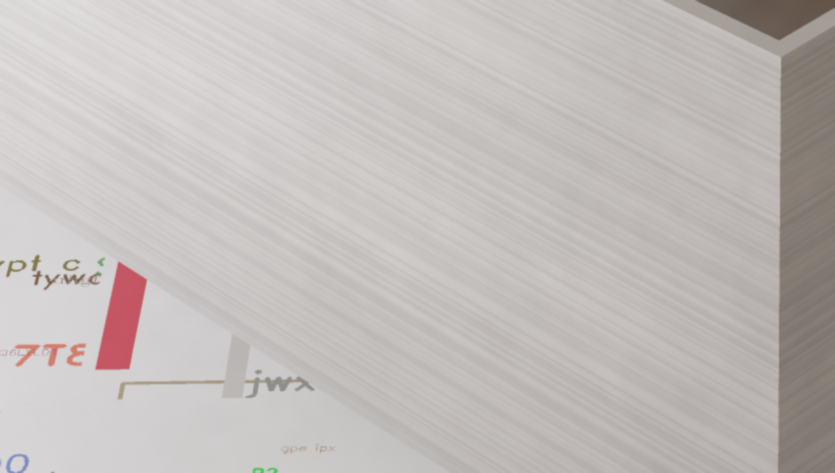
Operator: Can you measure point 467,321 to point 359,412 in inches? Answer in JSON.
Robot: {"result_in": 3.4}
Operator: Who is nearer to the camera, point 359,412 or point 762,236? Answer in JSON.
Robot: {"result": "point 762,236"}
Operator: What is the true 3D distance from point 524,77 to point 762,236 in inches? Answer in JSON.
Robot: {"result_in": 3.7}
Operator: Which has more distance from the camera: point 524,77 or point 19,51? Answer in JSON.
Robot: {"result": "point 19,51"}
